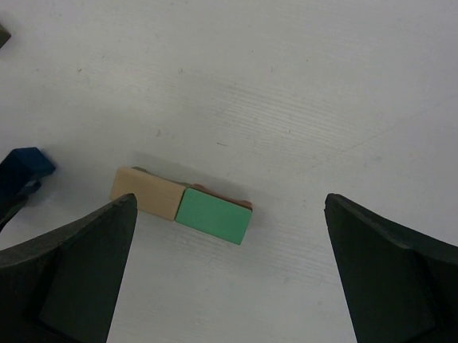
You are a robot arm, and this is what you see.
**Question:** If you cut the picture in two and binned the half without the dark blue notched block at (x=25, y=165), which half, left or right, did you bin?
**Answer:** right

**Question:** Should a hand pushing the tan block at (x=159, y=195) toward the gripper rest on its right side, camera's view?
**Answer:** no

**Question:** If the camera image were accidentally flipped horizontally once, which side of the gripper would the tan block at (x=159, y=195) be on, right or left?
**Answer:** right

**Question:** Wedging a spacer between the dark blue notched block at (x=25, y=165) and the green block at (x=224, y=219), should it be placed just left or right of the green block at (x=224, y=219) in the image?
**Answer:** left

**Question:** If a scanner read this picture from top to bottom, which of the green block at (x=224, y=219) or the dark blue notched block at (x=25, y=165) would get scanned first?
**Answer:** the dark blue notched block

